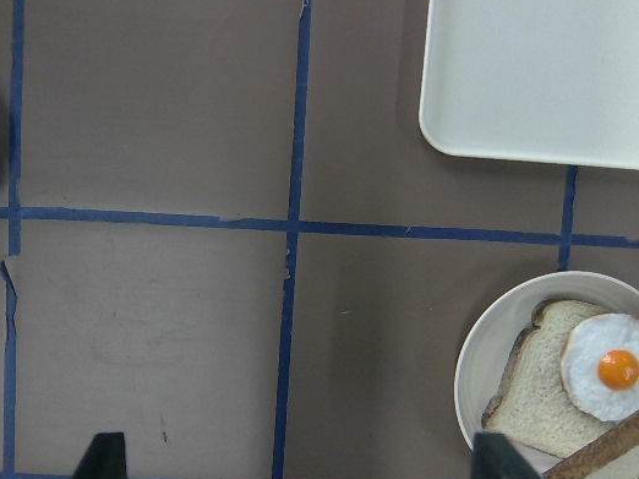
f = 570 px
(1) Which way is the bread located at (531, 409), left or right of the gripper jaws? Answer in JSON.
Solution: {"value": "right"}
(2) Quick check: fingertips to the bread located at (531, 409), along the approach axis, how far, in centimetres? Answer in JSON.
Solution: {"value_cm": 31.5}
